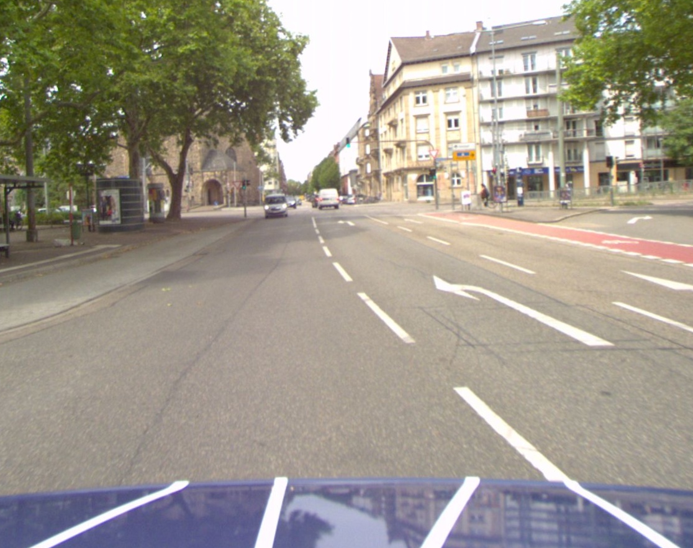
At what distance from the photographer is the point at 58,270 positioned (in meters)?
14.7

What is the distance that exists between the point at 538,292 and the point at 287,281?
14.9 ft

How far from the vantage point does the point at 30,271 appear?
541 inches

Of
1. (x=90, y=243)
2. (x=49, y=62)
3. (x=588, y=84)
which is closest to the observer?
(x=49, y=62)

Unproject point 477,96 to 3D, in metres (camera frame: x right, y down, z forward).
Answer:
(16.03, -22.35, 70.98)

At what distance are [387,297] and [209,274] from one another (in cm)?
565

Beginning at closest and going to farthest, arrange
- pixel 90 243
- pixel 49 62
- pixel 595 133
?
pixel 49 62, pixel 90 243, pixel 595 133

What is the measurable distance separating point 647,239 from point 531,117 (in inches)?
2227

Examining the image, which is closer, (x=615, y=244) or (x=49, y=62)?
(x=49, y=62)

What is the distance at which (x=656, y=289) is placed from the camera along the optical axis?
31.7 feet

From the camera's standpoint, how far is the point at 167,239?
25407mm

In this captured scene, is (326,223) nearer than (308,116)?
Yes

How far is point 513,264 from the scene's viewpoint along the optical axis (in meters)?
12.3

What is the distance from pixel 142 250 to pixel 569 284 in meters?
15.6

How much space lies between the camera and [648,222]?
24075mm

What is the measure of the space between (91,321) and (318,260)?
7466mm

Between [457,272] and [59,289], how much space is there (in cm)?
827

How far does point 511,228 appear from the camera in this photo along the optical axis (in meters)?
22.3

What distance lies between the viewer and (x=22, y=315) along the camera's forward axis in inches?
339

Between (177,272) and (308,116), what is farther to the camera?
(308,116)

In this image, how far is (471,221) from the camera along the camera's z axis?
90.9 ft

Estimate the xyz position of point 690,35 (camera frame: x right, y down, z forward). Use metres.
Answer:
(14.79, -10.43, 25.33)

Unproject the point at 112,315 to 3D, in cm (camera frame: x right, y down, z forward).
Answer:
(-365, 65, 855)
